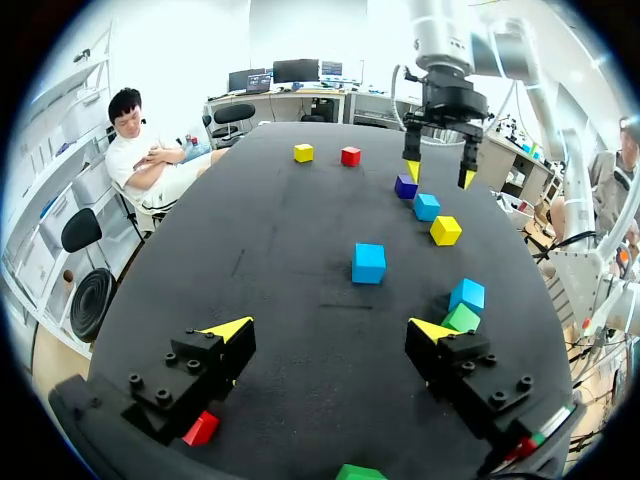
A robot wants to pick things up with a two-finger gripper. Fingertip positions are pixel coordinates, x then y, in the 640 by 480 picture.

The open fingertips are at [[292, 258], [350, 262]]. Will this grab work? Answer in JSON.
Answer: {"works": false, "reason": "finger_hits_object"}

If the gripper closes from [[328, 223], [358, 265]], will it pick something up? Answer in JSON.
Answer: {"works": false, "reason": "finger_hits_object"}

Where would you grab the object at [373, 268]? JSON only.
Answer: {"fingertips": [[343, 266], [389, 269]]}

